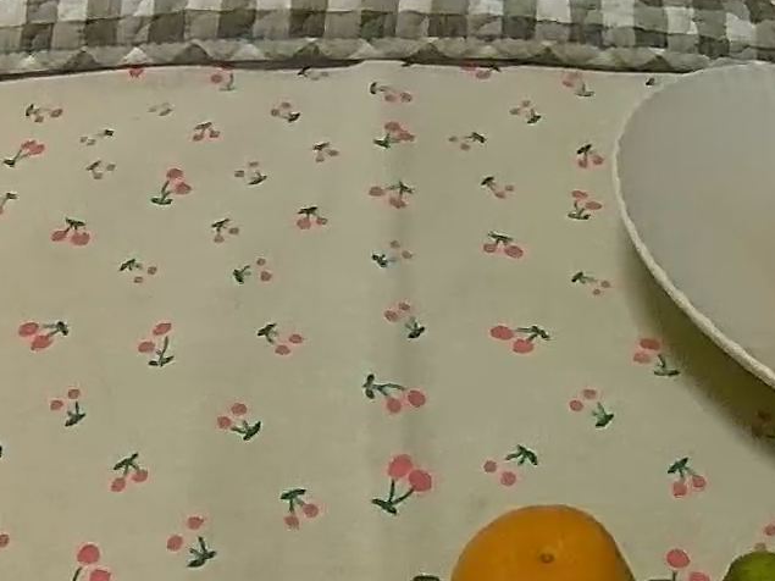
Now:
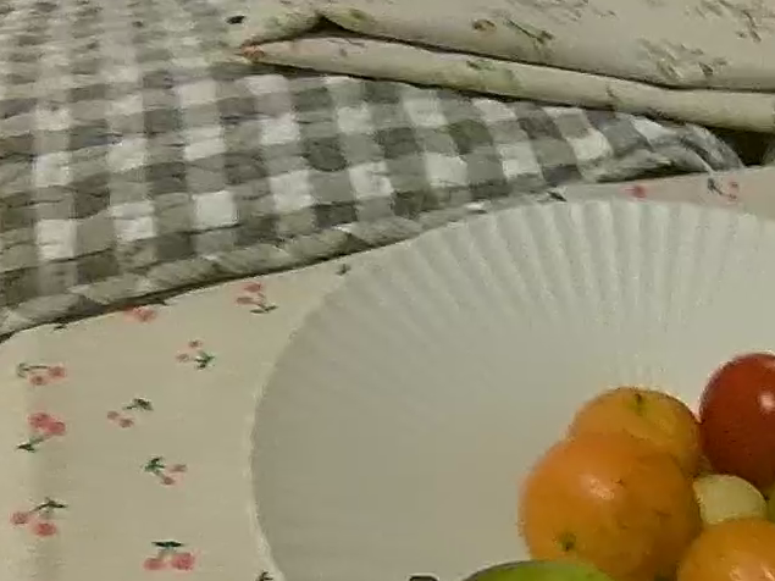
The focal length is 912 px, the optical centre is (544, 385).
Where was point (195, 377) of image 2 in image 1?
[525, 128]
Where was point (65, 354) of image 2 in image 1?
[411, 86]
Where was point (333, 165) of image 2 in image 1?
[652, 1]
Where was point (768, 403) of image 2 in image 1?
out of view
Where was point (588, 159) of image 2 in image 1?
out of view
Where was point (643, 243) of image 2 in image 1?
out of view
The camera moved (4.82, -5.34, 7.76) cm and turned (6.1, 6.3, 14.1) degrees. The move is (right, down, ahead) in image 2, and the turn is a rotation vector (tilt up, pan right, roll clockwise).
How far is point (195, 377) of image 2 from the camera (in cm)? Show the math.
Match in image 1: (525, 128)
Lens distortion: too large to triangulate
Depth ~ 28.5 cm
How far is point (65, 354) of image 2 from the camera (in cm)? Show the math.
Match in image 1: (411, 86)
Lens distortion: too large to triangulate
Depth ~ 28.6 cm
